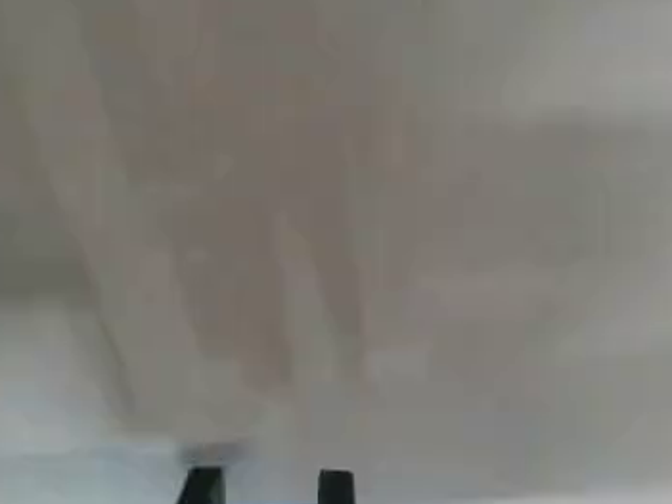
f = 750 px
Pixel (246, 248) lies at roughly 157 millimetres from the camera.
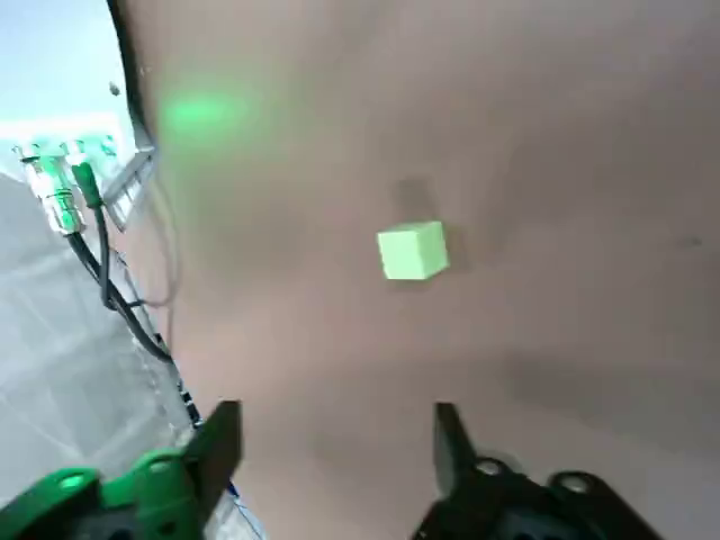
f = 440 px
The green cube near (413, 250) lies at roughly 174 millimetres from the camera.
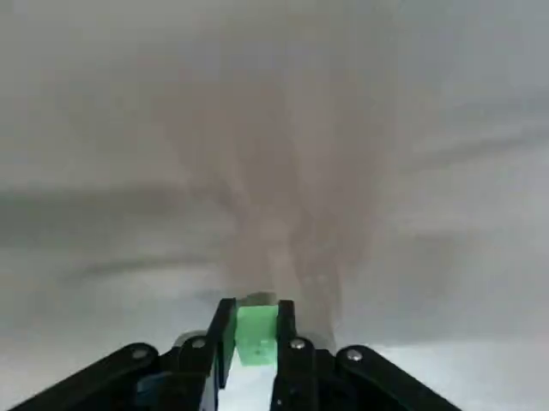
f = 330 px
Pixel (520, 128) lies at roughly 122 millimetres from the camera.
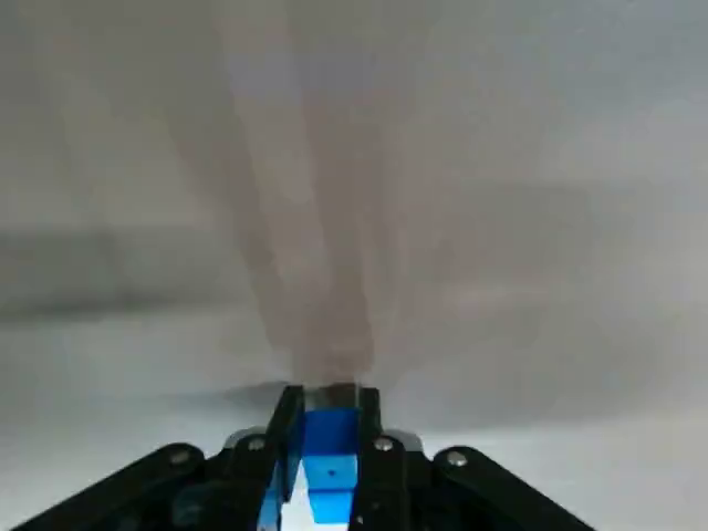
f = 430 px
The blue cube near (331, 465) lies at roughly 139 millimetres from the camera.
